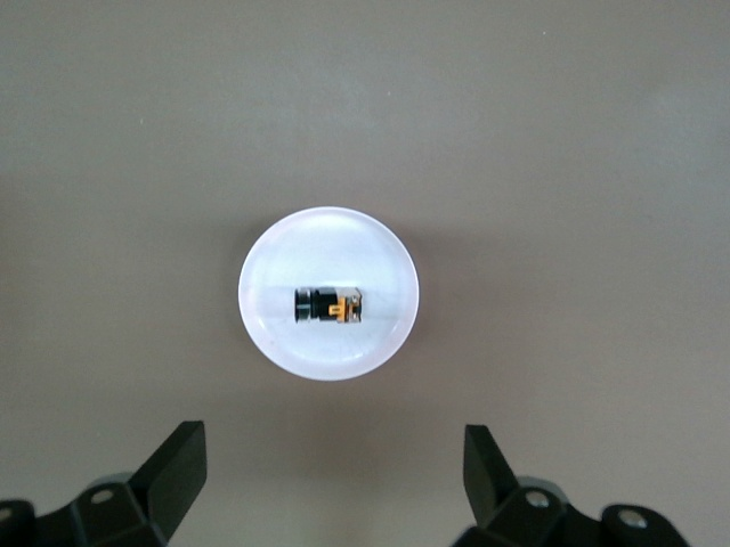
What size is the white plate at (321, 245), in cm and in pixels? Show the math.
Actual size ≈ 18.5 cm
Edges: (238, 294), (418, 294)
Size in pixels = 418 - 238 = 180 px
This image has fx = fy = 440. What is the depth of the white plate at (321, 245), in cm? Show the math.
Depth = focal length * actual size / size in pixels = 440 * 18.5 / 180 = 45.2 cm
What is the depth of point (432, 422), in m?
0.512
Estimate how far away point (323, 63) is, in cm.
42.1
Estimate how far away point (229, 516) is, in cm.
52.7
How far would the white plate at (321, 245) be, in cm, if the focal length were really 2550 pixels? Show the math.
Depth = focal length * actual size / size in pixels = 2550 * 18.5 / 180 = 262.1 cm
